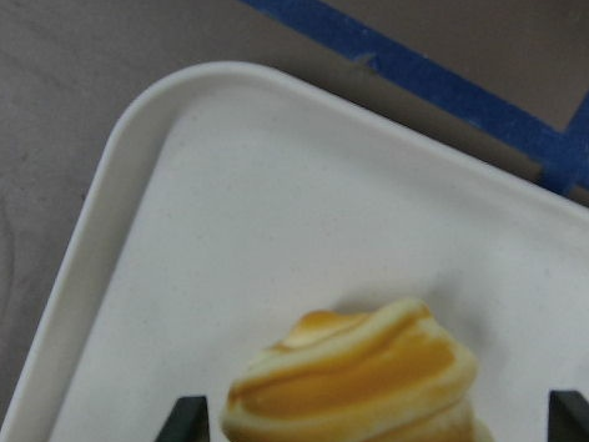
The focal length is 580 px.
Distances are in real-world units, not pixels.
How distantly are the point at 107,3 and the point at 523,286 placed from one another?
137 mm

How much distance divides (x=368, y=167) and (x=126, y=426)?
0.341 ft

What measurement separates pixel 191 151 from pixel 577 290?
113mm

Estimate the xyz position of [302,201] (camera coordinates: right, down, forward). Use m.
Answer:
(0.002, -0.005, 0.160)

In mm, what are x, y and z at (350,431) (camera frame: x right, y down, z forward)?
(12, 47, 131)

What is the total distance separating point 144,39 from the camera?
158 mm

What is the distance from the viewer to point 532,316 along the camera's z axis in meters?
0.16

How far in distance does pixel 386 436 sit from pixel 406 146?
7.2cm

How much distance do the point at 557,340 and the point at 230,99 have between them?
112mm

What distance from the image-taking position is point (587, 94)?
0.489 feet

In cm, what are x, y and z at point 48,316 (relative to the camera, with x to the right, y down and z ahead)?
(-6.9, 2.7, 16.8)

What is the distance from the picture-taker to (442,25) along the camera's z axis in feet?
0.49

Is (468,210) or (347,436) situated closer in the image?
(347,436)

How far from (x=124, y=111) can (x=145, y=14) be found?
0.088ft

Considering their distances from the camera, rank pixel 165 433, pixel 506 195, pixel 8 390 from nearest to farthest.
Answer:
pixel 165 433 → pixel 506 195 → pixel 8 390

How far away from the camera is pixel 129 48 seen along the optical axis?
158 mm

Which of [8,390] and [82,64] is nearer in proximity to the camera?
[82,64]

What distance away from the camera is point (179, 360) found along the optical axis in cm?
17.2

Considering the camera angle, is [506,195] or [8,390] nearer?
[506,195]

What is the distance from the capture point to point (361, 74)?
0.504 feet

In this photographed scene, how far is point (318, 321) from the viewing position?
146 mm

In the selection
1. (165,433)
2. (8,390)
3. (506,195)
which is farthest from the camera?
(8,390)

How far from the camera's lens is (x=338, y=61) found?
154 mm
